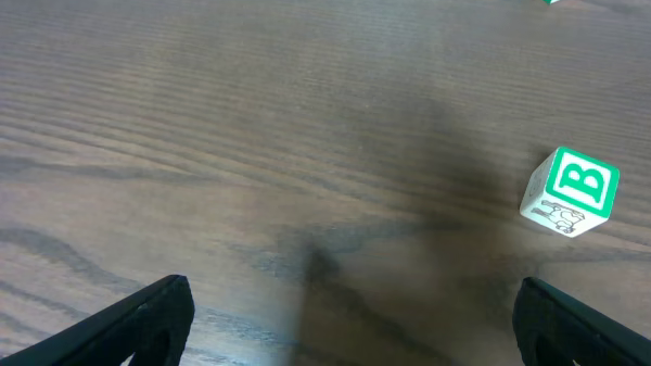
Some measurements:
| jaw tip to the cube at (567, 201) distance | 12.4 cm |
